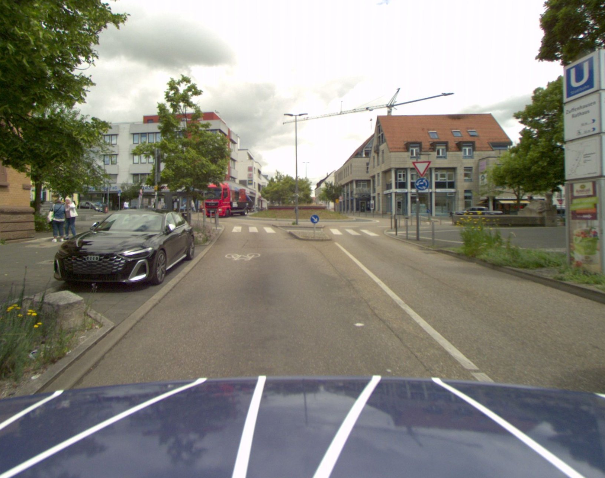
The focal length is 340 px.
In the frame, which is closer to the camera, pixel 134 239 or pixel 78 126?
pixel 78 126

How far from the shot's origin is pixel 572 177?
273 inches

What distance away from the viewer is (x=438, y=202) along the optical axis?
57375 millimetres

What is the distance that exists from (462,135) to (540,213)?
112ft

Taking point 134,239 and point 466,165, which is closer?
point 134,239

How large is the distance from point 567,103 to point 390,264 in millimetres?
5134

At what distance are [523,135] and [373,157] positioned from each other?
3152cm

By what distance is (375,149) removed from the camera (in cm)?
5788

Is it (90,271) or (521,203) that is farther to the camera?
(521,203)

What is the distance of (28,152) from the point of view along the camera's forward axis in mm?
3003

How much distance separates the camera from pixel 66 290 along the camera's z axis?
608 cm

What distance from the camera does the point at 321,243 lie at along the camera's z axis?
15045mm

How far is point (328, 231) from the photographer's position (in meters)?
21.8

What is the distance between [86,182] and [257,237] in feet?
28.5

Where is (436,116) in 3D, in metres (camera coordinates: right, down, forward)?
(21.55, -20.15, 56.87)

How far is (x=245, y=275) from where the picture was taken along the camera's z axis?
8.04 m

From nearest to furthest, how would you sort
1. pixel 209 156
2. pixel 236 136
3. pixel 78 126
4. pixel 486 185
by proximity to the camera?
1. pixel 78 126
2. pixel 209 156
3. pixel 486 185
4. pixel 236 136

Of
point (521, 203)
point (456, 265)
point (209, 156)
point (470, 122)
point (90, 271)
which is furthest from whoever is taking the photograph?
point (470, 122)

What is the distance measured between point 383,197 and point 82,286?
5391 centimetres

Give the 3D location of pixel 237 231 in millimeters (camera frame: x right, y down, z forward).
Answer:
(-4038, -463, 20082)

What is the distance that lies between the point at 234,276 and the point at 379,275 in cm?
338

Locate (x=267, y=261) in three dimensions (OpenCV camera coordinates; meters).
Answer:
(-1.07, 0.64, 9.88)

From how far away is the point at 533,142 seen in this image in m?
29.5
